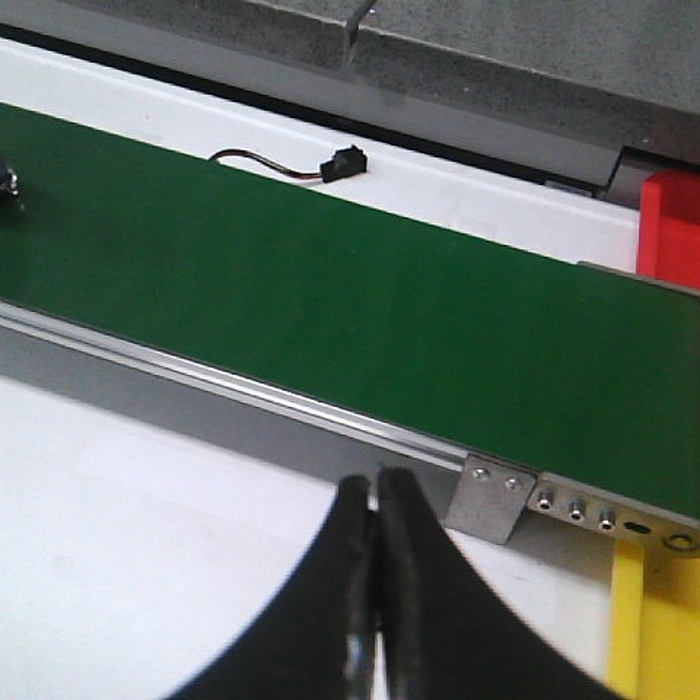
Prompt: Looking at this frame, how far are the fingertips from the green conveyor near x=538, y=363 in centimeters?
Response: 27

Prompt: Find: distance between gripper tips and the yellow tray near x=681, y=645. Report lengths in centimeters.
Response: 30

